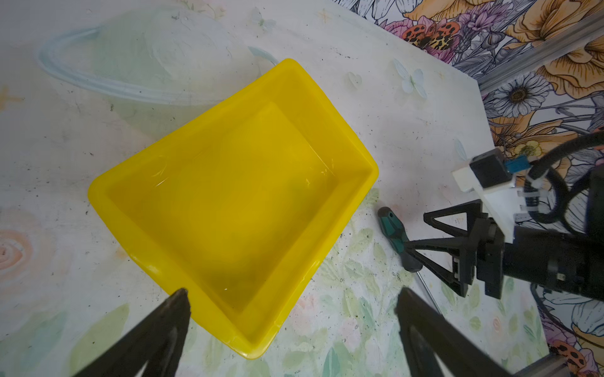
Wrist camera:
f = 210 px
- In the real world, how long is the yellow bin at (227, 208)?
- roughly 0.246 m
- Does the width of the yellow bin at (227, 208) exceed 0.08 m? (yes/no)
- yes
